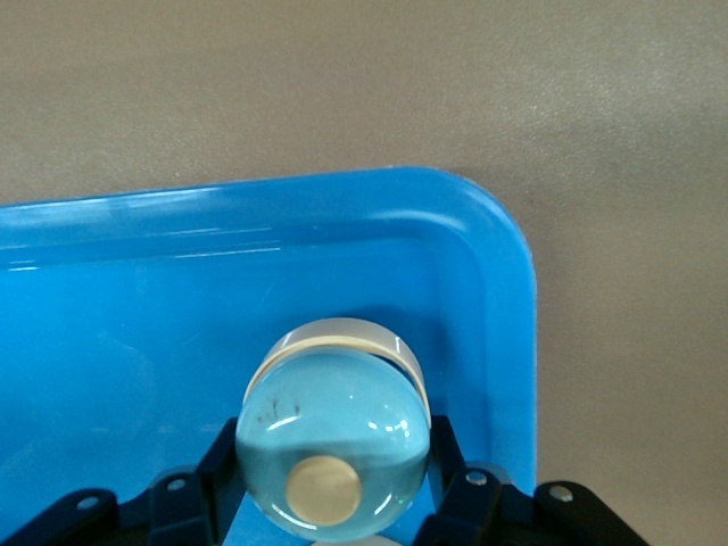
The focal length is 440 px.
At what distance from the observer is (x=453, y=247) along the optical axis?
0.14 m

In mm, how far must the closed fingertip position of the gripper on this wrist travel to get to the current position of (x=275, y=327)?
46

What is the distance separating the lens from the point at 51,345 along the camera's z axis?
0.574 ft

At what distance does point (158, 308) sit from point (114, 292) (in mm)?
18

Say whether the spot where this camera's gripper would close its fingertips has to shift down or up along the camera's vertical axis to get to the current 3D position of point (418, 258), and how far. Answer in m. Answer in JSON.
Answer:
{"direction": "up", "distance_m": 0.065}

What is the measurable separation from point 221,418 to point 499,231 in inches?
5.13

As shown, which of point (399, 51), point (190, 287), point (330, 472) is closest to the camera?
point (330, 472)

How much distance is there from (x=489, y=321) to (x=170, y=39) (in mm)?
138

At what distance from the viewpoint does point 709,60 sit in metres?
0.13

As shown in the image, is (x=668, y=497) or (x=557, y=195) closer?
(x=557, y=195)

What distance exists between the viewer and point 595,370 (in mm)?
160

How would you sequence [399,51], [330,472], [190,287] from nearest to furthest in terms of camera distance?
[330,472], [399,51], [190,287]

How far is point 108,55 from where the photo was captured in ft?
0.49

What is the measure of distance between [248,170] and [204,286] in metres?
0.05

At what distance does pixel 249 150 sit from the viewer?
152 millimetres

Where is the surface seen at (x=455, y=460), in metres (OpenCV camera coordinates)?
(0.025, 0.053, 0.125)

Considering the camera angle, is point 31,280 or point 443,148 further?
point 31,280

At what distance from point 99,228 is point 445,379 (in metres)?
0.13

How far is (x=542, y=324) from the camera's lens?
0.517 feet

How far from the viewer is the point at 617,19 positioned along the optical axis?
5.23 inches

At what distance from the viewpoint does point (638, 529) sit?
0.572 ft

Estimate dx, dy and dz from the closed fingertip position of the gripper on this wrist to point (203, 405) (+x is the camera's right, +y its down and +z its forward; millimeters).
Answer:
(-55, -7, 12)

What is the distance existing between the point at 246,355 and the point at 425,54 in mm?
124

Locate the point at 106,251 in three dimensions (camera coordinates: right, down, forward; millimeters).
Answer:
(-94, -8, 157)

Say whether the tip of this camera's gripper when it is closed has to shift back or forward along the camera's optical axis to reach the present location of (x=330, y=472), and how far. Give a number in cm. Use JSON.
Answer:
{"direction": "back", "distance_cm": 5.5}

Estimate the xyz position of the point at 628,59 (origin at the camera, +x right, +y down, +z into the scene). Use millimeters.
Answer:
(81, -67, 135)

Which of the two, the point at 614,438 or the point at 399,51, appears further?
the point at 614,438
